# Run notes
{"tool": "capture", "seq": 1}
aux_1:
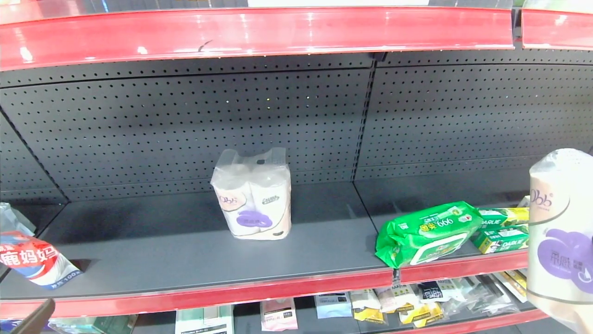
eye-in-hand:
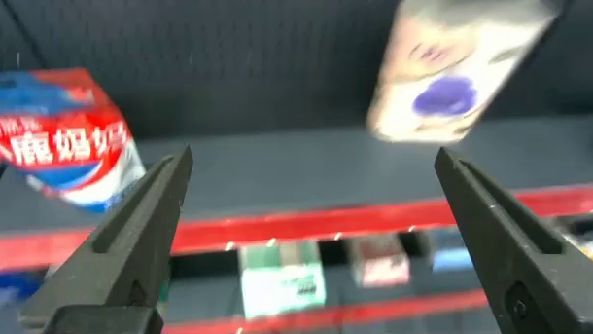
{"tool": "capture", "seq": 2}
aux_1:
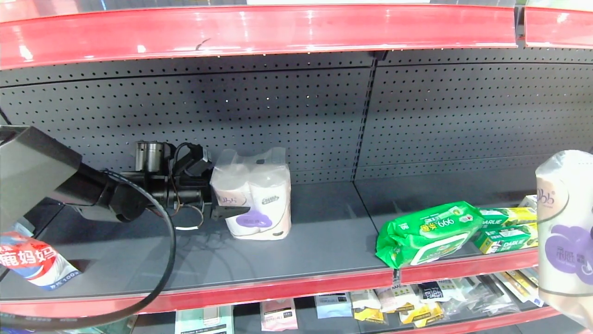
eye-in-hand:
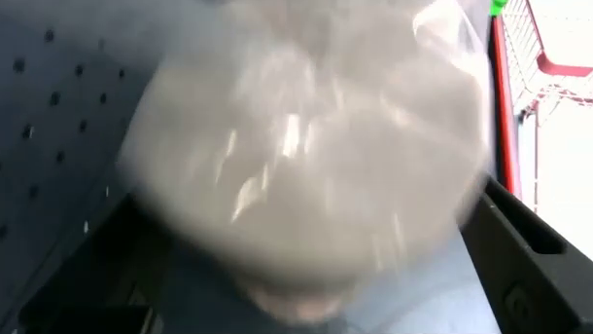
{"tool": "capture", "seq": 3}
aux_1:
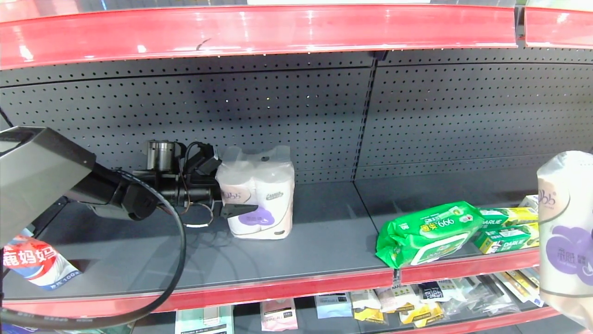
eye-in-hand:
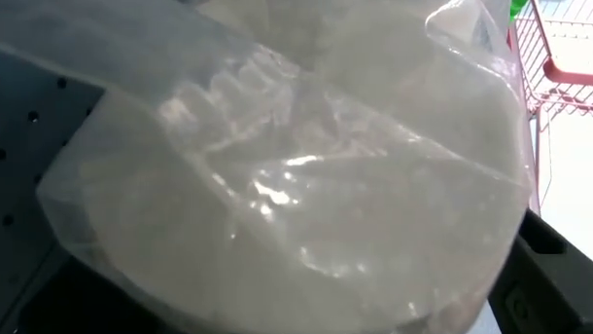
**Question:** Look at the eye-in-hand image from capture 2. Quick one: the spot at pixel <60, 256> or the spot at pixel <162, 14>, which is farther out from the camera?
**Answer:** spot at pixel <162, 14>

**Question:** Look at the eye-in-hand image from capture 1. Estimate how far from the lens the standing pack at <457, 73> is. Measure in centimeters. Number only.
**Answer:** 37.9

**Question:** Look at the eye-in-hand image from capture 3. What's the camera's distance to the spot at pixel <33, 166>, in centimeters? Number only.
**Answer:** 17.3

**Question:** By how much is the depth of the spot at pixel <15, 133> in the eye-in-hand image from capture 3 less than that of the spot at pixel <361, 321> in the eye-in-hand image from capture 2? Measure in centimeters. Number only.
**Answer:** 5.1

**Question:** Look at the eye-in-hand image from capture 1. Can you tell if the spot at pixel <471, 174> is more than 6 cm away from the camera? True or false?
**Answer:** True.

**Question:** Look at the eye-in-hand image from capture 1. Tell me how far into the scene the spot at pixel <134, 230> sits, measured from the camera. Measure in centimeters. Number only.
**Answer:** 8.4

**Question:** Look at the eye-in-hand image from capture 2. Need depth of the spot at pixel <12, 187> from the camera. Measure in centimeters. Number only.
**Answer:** 17.3

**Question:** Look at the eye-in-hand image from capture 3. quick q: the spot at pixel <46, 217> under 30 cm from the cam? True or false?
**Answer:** True.

